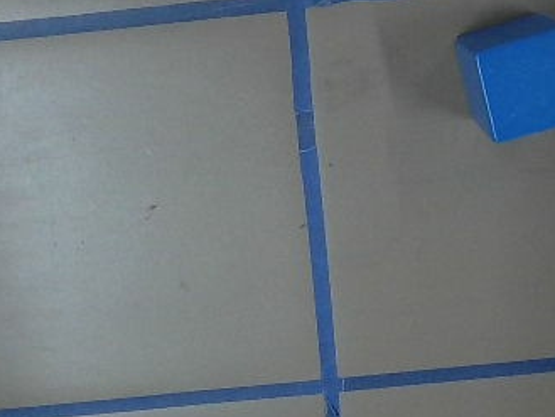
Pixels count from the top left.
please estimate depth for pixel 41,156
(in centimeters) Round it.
45
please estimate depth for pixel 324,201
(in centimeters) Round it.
45
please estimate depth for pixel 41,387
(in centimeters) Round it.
50
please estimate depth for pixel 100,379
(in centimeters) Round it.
50
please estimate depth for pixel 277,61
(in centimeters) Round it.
43
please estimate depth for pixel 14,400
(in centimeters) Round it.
50
